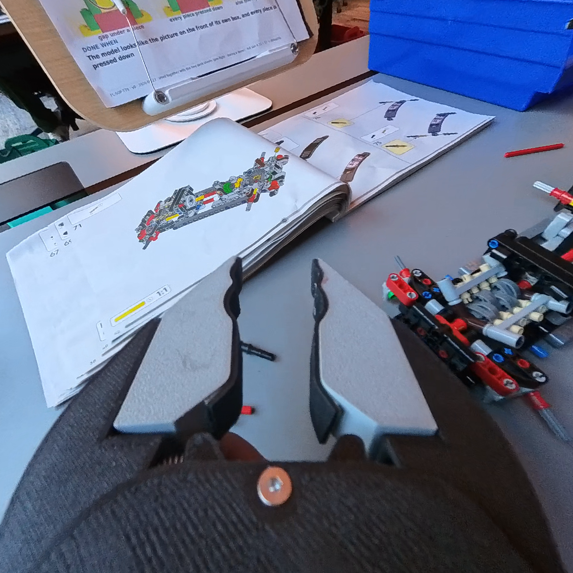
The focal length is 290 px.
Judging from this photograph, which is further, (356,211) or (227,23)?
(227,23)

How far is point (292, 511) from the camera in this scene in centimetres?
4.7

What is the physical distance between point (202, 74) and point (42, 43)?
0.459 ft

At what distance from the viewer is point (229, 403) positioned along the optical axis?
7.1cm

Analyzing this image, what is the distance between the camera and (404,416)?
0.066 meters

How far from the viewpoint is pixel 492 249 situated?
0.186 m

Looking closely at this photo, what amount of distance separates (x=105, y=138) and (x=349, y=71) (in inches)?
16.60

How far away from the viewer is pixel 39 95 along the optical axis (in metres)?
1.650

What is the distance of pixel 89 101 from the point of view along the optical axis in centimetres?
26.6

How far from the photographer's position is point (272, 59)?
1.131ft

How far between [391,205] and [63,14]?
0.339 metres

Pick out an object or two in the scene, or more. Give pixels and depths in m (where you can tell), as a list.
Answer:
- red stub (248, 410)
- open booklet (158, 227): 0.260 m
- small black pin (258, 352): 0.186 m
- part-built model (483, 315): 0.167 m

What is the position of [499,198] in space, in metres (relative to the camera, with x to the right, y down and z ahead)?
(0.197, -0.082, 0.273)

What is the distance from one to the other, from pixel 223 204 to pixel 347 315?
7.84 inches

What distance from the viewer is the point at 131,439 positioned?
6.0cm

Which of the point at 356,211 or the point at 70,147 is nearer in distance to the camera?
the point at 356,211

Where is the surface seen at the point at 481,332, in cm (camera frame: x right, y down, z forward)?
(10.7, 2.6, 16.2)
